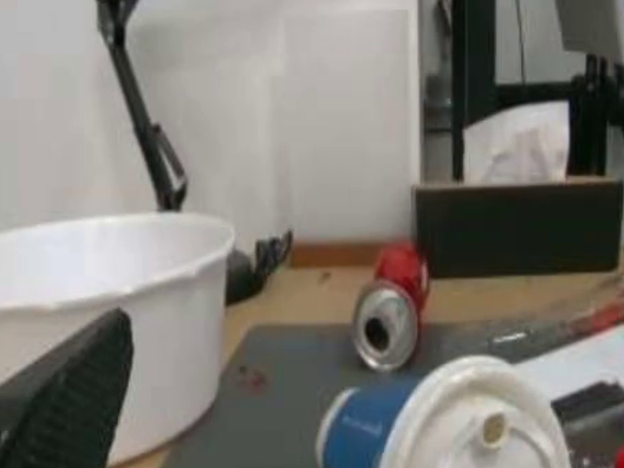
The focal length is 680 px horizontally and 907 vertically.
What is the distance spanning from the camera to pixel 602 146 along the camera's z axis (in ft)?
7.115

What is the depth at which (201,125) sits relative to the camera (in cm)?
88.2

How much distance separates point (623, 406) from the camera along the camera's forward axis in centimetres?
37.3

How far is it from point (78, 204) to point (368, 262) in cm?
39.5

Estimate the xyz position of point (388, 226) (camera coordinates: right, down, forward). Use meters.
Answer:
(0.094, -0.007, 0.822)

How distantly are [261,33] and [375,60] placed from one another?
155 millimetres

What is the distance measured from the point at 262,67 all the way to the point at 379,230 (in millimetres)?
213

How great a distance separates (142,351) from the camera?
411 mm

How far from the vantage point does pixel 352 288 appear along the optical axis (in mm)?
738

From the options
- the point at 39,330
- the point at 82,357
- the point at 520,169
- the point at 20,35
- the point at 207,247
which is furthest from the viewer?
the point at 20,35

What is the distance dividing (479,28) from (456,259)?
32.7 centimetres

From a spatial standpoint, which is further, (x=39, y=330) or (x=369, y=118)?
(x=369, y=118)

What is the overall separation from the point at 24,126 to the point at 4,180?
0.208 feet

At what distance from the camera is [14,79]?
0.911 m

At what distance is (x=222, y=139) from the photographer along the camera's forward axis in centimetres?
88.0

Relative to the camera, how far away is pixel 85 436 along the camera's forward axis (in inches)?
3.98

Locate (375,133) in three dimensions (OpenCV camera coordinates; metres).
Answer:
(0.075, -0.089, 0.805)

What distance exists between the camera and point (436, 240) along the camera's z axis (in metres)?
0.739

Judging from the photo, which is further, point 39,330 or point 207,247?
point 207,247

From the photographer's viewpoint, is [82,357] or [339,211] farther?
[339,211]

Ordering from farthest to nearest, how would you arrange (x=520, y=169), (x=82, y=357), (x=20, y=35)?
(x=20, y=35) → (x=520, y=169) → (x=82, y=357)

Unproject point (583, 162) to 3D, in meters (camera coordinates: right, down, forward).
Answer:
(0.912, -0.180, 2.238)

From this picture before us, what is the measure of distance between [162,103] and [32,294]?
371 mm
